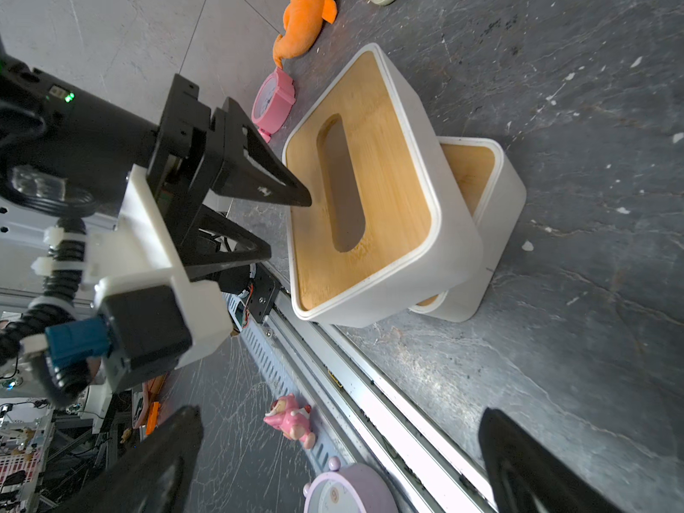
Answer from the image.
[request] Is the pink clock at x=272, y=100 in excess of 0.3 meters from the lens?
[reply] Yes.
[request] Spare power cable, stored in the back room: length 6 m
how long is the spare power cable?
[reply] 6 m
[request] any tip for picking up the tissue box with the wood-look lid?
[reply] Grip the outer sides, not the lid.
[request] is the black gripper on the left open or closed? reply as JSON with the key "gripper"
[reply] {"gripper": "open"}
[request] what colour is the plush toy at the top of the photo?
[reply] The plush toy is orange.
